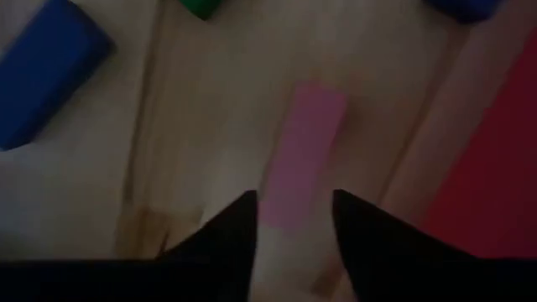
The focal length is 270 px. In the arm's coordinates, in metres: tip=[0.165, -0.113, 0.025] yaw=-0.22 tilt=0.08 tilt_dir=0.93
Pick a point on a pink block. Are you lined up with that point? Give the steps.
Pink block: pixel (304, 151)
Going straight down, the gripper lands at: (289, 178)
Offset right in the picture ≈ 0.006 m
Offset up in the picture ≈ 0.014 m
Picture right, in the arm's axes = (cos(yaw), sin(yaw)) = (cos(-0.22), sin(-0.22)) = (0.976, -0.218)
Picture up, in the arm's axes = (-sin(yaw), cos(yaw)) = (0.218, 0.976)
Move = offset right × picture right + offset up × picture up = 0.006 × (0.976, -0.218) + 0.014 × (0.218, 0.976) = (0.009, 0.012) m
Target = tip + move = (0.165, -0.113) + (0.009, 0.012) = (0.174, -0.101) m
Distance to move = √(0.009² + 0.012²) = 0.015 m
Lined up (within 0.02 m)? 0.015 < 0.02, so yes
